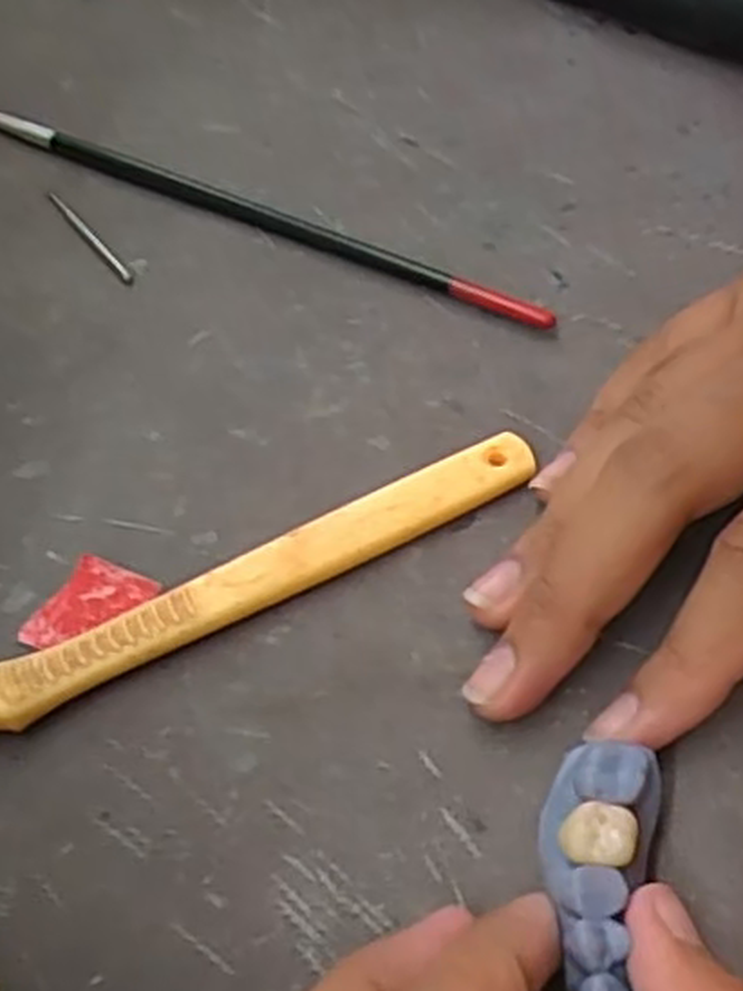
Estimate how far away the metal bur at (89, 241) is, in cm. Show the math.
Edge pixels: (49, 193), (133, 283)
True size ~ 3.0 cm
Size in pixels = sqrt((133 - 49)**2 + (283 - 193)**2) = 123 px
Focal length ~ 1020 px
Distance from the camera = focal length * true size / size in pixels = 1020 * 3.0 / 123 = 24.9 cm
